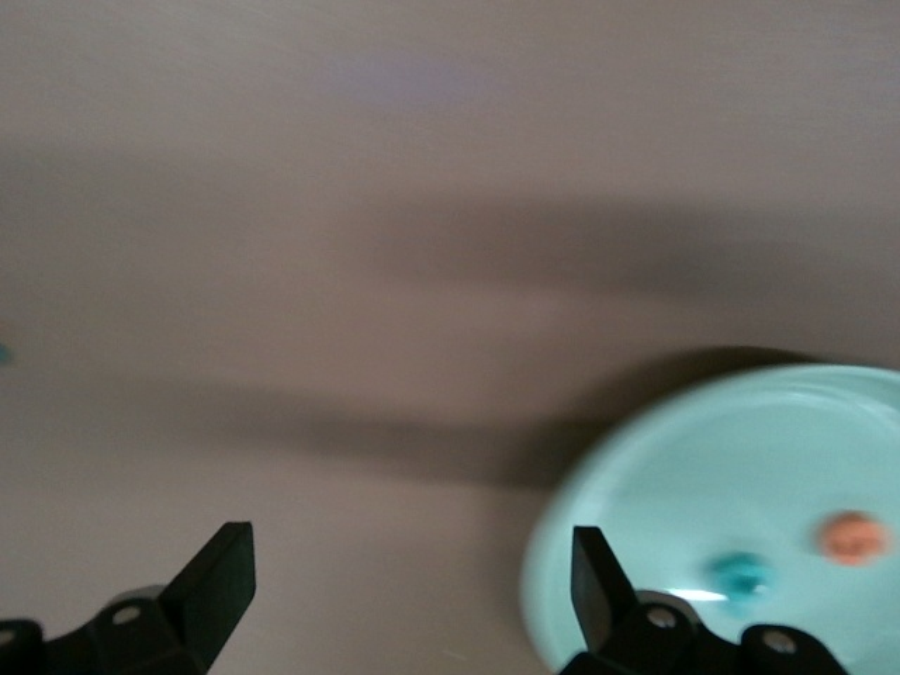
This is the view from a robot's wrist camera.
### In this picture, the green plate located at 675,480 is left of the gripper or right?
Right.

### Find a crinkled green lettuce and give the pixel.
Not found.

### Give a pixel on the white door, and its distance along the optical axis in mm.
Not in this picture.

